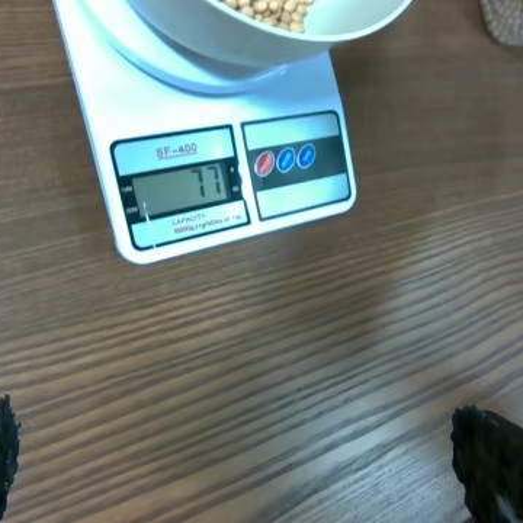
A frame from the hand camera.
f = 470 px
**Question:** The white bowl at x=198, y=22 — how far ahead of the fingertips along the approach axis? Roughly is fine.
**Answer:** The white bowl: 14 cm.

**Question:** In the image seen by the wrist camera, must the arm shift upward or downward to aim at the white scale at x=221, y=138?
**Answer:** Camera frame says up.

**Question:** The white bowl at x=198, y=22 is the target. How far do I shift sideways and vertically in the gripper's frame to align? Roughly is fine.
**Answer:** The alignment correction needed for the white bowl at x=198, y=22 in the gripper's own frame is 2 cm left and 8 cm up.

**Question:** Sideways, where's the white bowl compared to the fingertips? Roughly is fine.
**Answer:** 2 cm left to line up with the white bowl.

